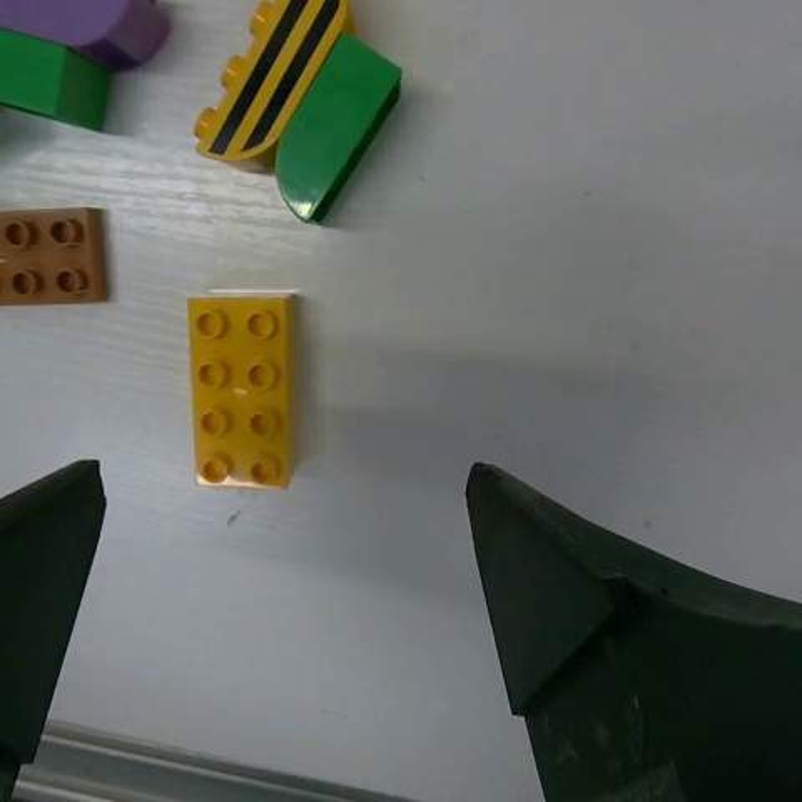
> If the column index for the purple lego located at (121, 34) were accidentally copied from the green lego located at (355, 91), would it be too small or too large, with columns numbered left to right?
too large
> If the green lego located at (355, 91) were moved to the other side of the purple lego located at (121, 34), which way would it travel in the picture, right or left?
left
